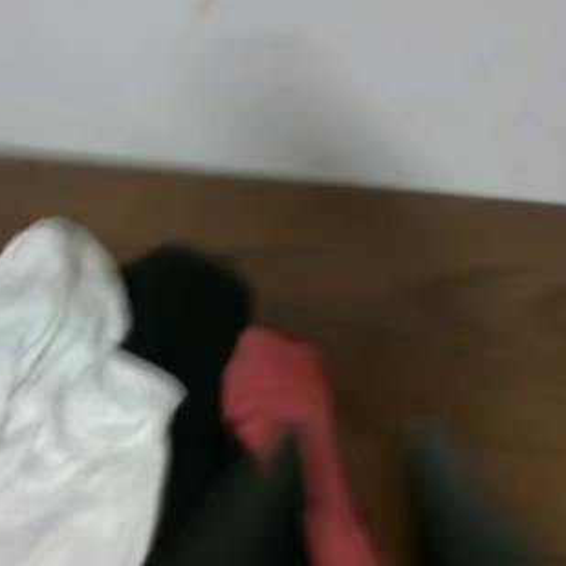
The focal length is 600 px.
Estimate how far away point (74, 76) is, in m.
0.45
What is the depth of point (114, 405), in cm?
38.0
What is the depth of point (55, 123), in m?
0.49
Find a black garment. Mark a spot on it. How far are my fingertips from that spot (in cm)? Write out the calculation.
Where the fingertips would meet: at (349, 447), depth ≈ 9.5 cm
Black garment: at (191, 299), depth ≈ 41.7 cm
Ahead = object depth - fingertip depth = 41.7 - 9.5 = 32.2 cm
Right of the fingertips ≈ -11.4 cm
Down from the fingertips ≈ 1.0 cm
Total distance = sqrt(ahead^2 + right^2 + down^2) = sqrt(32.2^2 + (-11.4)^2 + 1.0^2) = 34.2 cm
